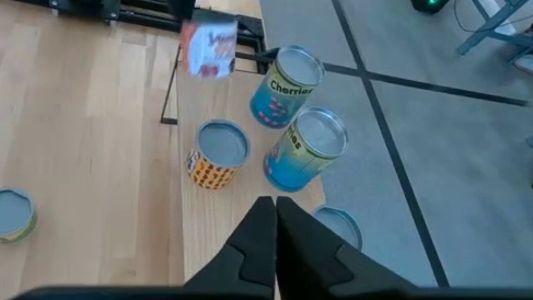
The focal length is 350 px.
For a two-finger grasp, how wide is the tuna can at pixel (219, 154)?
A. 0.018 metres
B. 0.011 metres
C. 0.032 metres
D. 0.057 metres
D.
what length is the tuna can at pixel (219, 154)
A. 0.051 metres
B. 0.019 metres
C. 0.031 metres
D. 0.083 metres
D.
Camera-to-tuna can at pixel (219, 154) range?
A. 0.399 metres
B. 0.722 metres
A.
